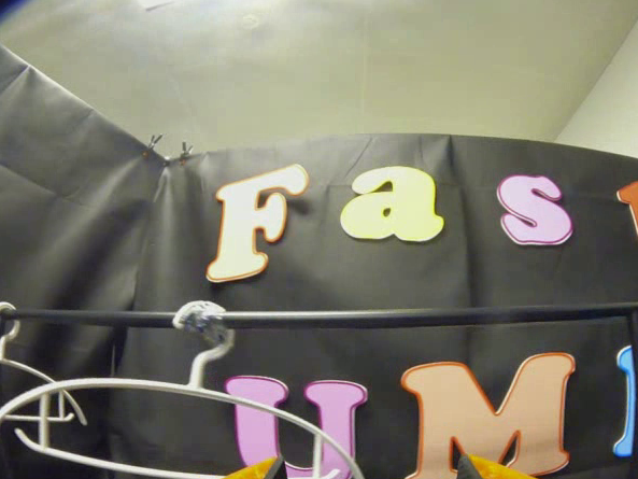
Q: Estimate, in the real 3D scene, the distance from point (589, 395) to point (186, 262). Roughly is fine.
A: Approximately 1004 mm
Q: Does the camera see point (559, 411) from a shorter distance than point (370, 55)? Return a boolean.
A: True
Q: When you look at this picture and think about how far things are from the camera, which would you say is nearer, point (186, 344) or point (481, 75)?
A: Point (186, 344)
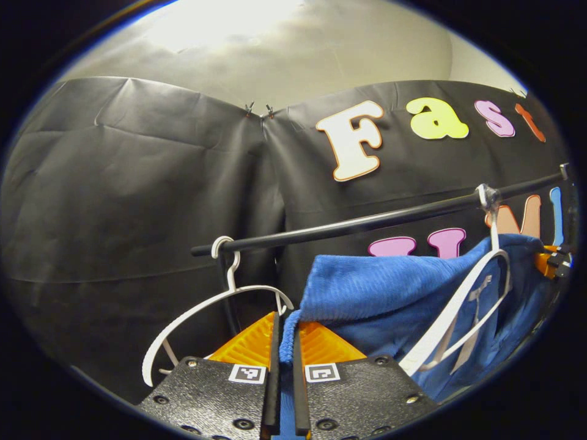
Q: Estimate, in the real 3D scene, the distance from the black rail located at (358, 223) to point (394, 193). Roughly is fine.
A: Approximately 453 mm
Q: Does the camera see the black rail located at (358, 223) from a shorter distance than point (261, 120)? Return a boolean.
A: True
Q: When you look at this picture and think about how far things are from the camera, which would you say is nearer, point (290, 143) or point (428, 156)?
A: Point (428, 156)
